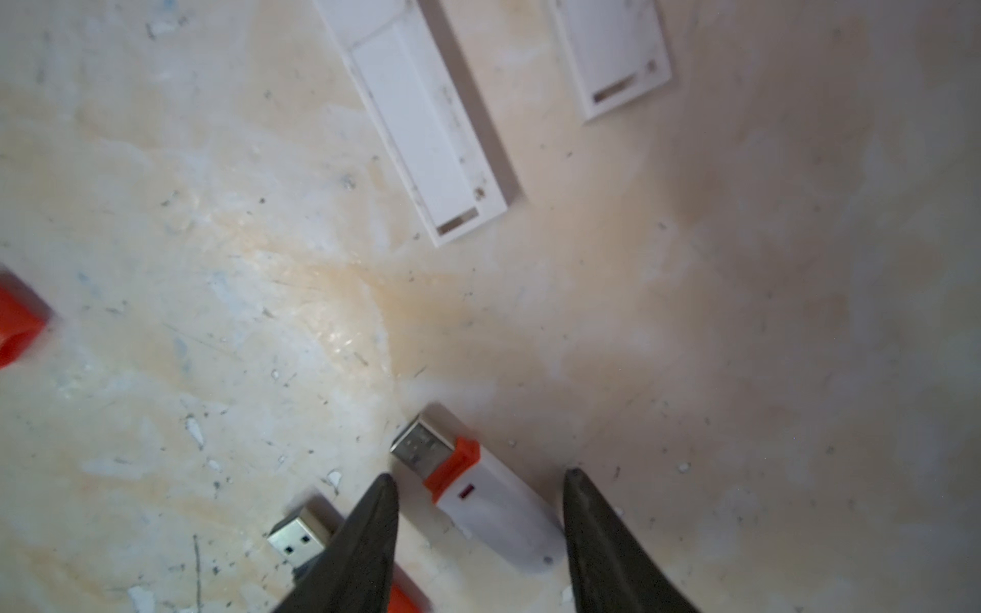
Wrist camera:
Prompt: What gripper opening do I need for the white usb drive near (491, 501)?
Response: Roughly 0.02 meters

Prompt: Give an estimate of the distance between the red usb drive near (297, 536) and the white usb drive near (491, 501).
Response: Roughly 0.05 meters

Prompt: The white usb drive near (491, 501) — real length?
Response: Roughly 0.06 meters

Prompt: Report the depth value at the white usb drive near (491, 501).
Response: Roughly 0.09 meters

